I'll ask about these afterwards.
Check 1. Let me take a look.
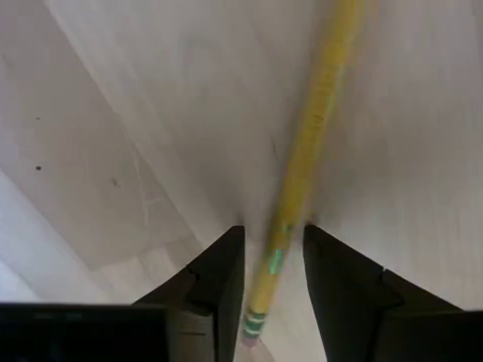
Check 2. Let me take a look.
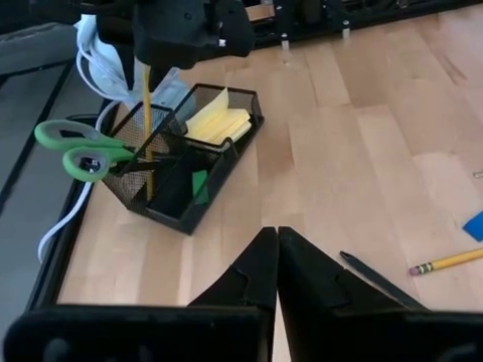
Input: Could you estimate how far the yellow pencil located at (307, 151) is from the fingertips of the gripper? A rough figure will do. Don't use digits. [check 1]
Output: three centimetres
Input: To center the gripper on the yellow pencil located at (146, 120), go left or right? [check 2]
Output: left
